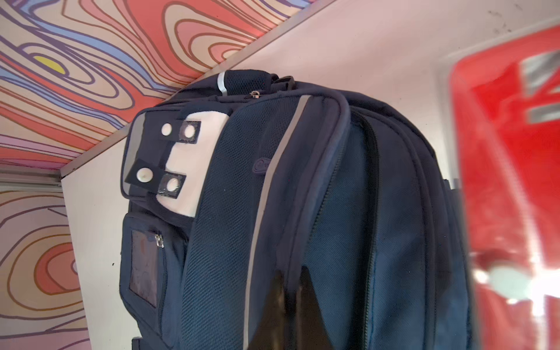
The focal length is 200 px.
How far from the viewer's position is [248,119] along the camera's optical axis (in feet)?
0.670

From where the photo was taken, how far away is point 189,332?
0.527 feet

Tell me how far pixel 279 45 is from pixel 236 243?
323mm

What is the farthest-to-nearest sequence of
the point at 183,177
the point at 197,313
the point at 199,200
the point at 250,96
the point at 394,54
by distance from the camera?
the point at 394,54
the point at 250,96
the point at 183,177
the point at 199,200
the point at 197,313

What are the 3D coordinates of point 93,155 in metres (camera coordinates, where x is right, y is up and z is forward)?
(-0.418, 0.034, 0.434)

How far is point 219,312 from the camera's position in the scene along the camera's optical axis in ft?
0.523

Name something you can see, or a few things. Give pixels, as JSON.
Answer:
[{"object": "student bag", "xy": [333, 212]}]

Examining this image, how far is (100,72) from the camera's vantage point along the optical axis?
1.036 ft

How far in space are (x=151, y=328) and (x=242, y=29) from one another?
0.431 metres

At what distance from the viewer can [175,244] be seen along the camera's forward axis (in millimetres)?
207

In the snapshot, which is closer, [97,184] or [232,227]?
[232,227]

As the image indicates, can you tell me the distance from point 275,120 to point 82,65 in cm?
33.3

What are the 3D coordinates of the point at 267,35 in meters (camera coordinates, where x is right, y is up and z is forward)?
(-0.028, 0.243, 0.373)

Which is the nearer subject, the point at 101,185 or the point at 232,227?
the point at 232,227

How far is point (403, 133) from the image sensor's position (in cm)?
16.5

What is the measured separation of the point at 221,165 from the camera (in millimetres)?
198

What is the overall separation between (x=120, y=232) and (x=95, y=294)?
0.376ft

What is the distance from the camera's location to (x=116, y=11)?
262mm
